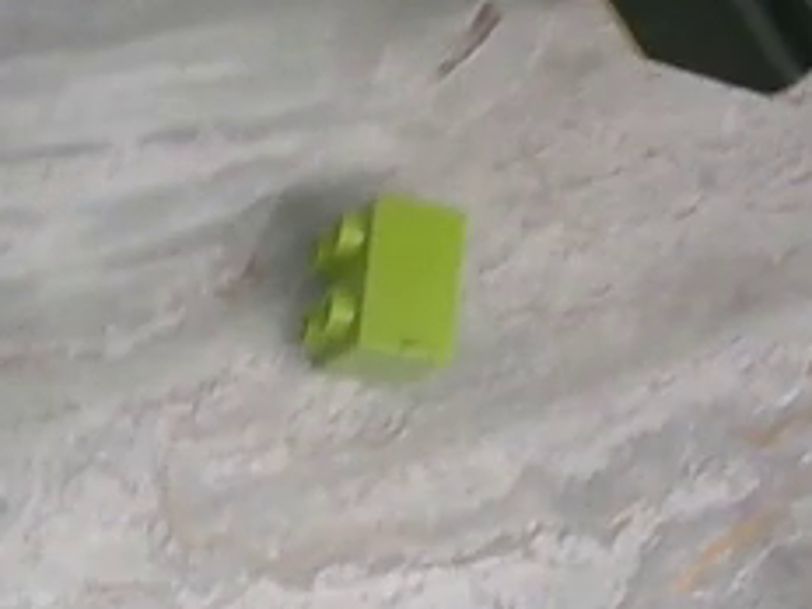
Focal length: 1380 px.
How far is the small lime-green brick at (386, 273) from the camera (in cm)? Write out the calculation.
Physical size: about 3.4 cm
Edge pixels: (375, 371), (396, 198)
Size in pixels = sqrt((396 - 375)^2 + (371 - 198)^2) = 174 px
Distance = focal length * physical size / size in pixels = 1380 * 3.4 / 174 = 27.0 cm
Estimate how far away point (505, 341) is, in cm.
30.7
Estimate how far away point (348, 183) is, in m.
0.301
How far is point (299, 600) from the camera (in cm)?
28.0
